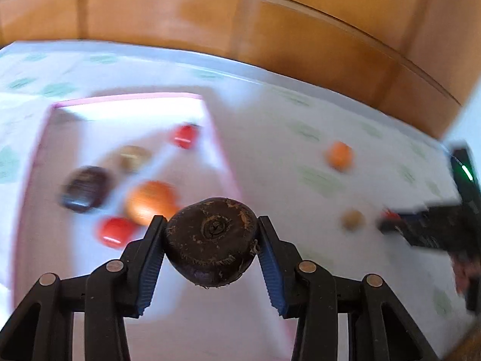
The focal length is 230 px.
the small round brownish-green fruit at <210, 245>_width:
4.2 cm.
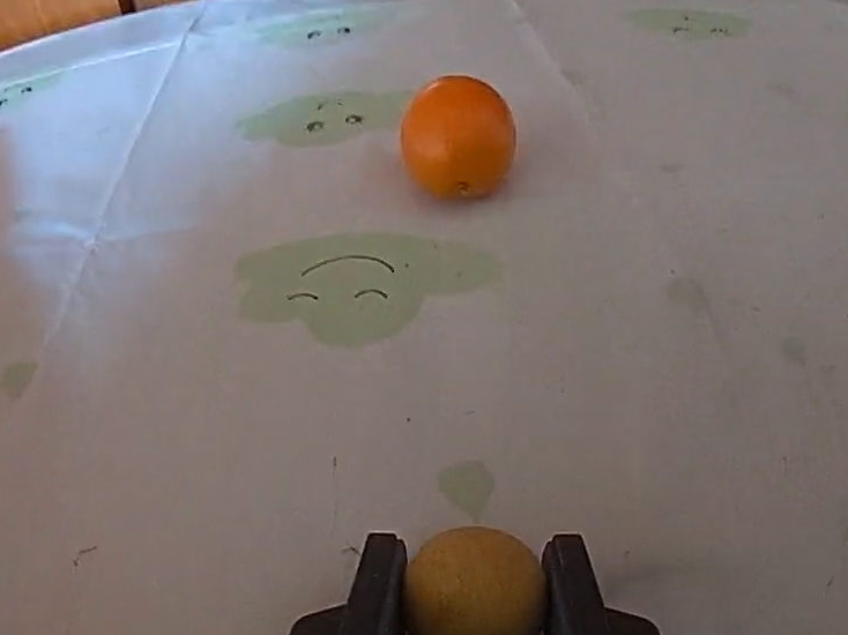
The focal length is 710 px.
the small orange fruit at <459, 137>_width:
3.3 cm.
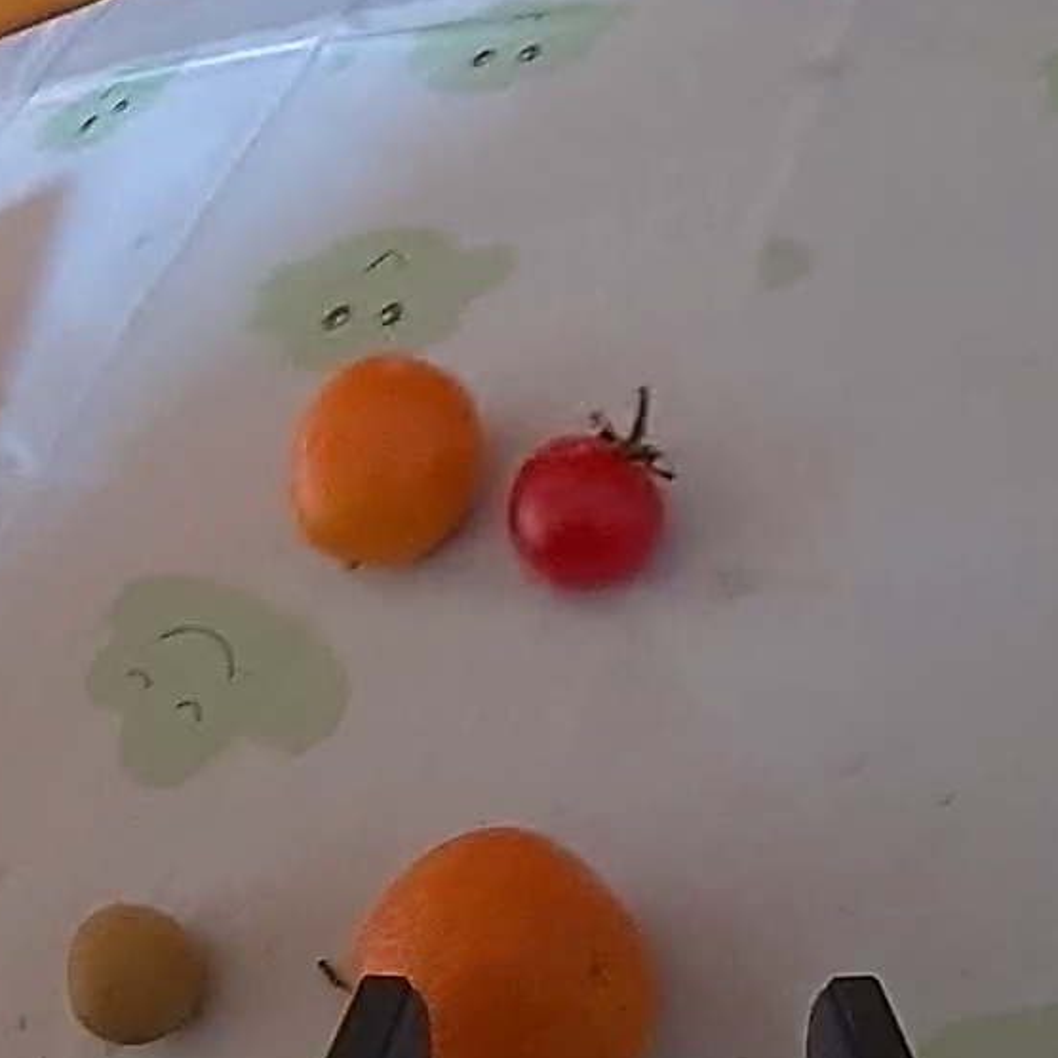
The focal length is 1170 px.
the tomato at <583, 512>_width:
2.8 cm.
